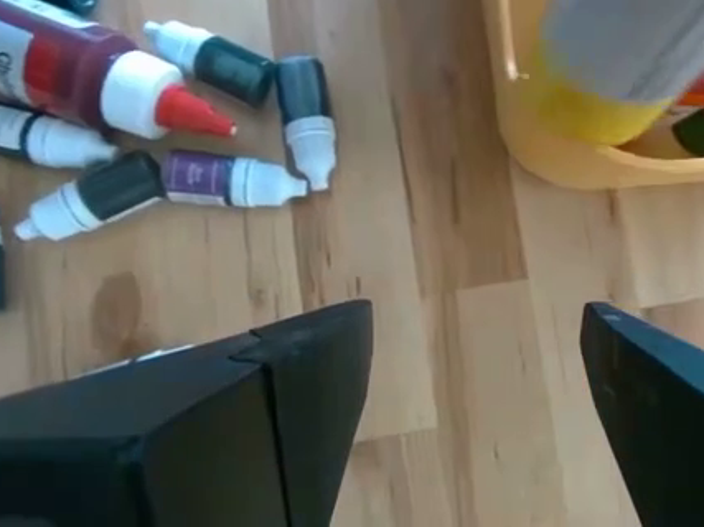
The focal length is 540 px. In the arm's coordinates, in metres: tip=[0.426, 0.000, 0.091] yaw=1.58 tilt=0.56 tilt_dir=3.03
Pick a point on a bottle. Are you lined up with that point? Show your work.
Bottle: at (63, 65)
Going straight down, the gripper lands at: (440, 331)
Error right in the picture ≈ -0.124 m
Error up in the picture ≈ 0.081 m
Picture right, in the arm's axes = (cos(yaw), sin(yaw)) = (cos(1.58), sin(1.58)) = (-0.009, 1.000)
Picture up, in the arm's axes = (-sin(yaw), cos(yaw)) = (-1.000, -0.009)
Move = error right × picture right + error up × picture up = -0.124 × (-0.009, 1.000) + 0.081 × (-1.000, -0.009) = (-0.080, -0.125) m
New position = tip + move = (0.426, 0.000) + (-0.080, -0.125) = (0.346, -0.125) m
Distance to move = √((-0.080)² + (-0.125)²) = 0.148 m
Lined up (within 0.02 m)? 0.148 ≥ 0.02, so no
